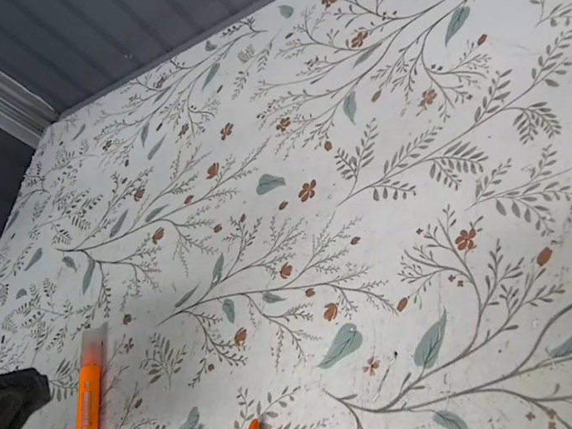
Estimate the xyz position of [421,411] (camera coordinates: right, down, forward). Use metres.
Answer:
(0.072, 0.097, 0.280)

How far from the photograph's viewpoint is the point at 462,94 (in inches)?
14.21

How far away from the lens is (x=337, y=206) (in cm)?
39.2

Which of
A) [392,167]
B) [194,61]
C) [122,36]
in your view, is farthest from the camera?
[122,36]

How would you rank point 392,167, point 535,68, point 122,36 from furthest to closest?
point 122,36 > point 392,167 > point 535,68

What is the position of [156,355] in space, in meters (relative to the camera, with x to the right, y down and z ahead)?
(-0.097, 0.104, 0.450)

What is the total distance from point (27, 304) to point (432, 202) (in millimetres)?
471

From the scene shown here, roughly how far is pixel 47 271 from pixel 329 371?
411mm

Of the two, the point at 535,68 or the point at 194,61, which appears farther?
the point at 194,61

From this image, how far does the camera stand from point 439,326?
0.971ft

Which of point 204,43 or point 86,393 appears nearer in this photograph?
point 86,393

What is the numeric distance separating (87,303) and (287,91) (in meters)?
0.263

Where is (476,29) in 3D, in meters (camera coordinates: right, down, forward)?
(0.134, -0.120, 0.380)

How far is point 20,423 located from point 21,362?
300 millimetres

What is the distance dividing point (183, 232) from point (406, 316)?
9.80 inches

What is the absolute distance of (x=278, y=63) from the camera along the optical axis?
1.723 ft

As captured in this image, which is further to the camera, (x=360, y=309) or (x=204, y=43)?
(x=204, y=43)

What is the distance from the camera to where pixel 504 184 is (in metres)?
0.309

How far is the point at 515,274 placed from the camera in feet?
0.916

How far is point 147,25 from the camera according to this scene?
719mm

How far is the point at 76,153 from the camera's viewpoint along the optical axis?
734 millimetres

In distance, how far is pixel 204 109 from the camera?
1.890 feet

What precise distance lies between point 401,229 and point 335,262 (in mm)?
51
